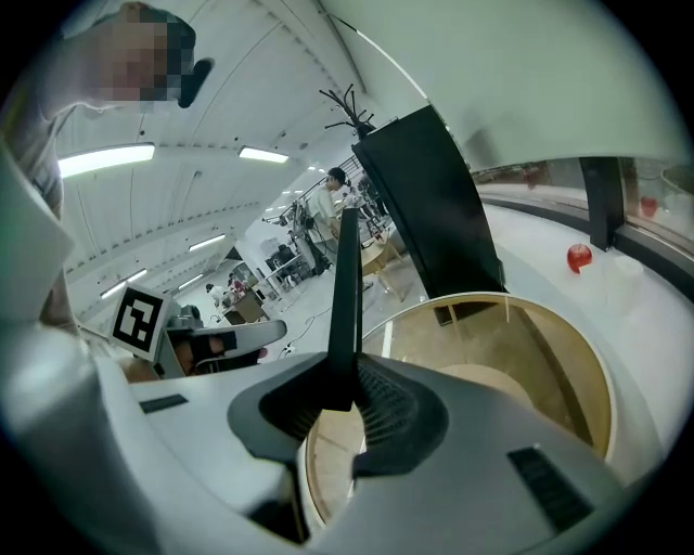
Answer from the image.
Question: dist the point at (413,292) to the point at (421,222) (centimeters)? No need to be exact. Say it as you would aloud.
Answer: Eighty-four centimetres

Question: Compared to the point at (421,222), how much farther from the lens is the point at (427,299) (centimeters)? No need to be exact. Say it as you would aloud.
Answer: Fifty-one centimetres

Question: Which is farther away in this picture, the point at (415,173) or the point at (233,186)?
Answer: The point at (233,186)

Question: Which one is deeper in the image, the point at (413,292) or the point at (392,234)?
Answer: The point at (392,234)

